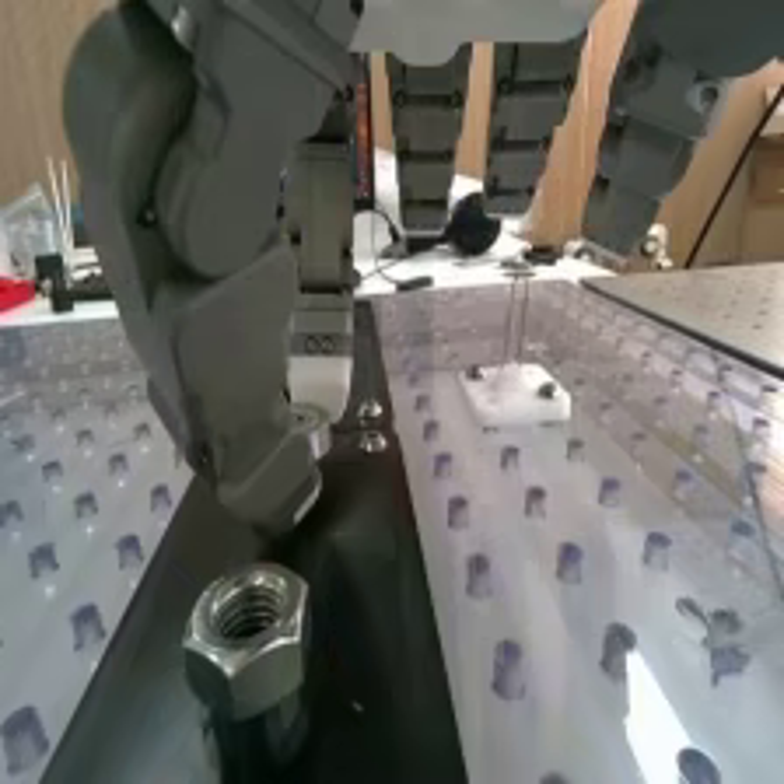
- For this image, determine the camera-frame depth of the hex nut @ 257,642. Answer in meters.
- About 0.073 m.
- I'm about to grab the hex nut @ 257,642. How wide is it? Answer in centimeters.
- About 1.9 cm.
